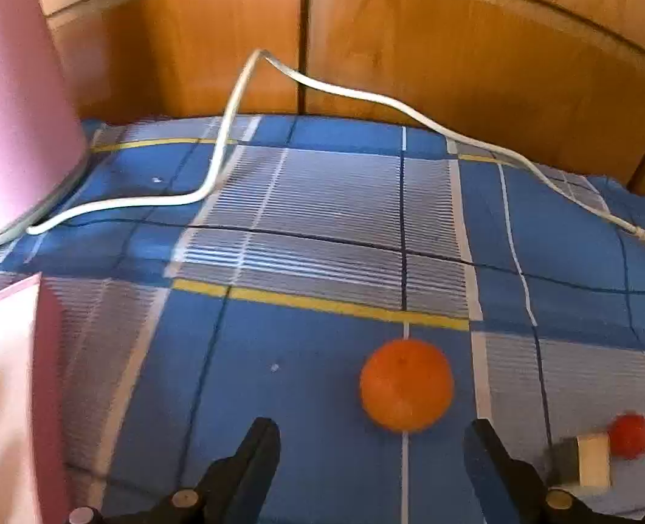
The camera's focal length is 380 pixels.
Prompt: The point at (125,189) — depth?
(1) 0.080 m
(2) 0.045 m
(3) 0.144 m
(4) 0.257 m
Response: 4

Prompt: Work out how far the point at (327,126) is from the camera's viewpoint.
(1) 0.313 m
(2) 0.179 m
Response: 1

Prompt: What's the depth to the point at (295,493)?
(1) 0.125 m
(2) 0.273 m
(3) 0.057 m
(4) 0.026 m
Response: 1

Prompt: I want to know how far the point at (357,75) is from the camera.
(1) 0.317 m
(2) 0.088 m
(3) 0.167 m
(4) 0.047 m
Response: 1

Prompt: Give the 3D distance separating the point at (386,490) and the point at (71,462).
(1) 0.072 m
(2) 0.279 m
(3) 0.141 m
Response: 3

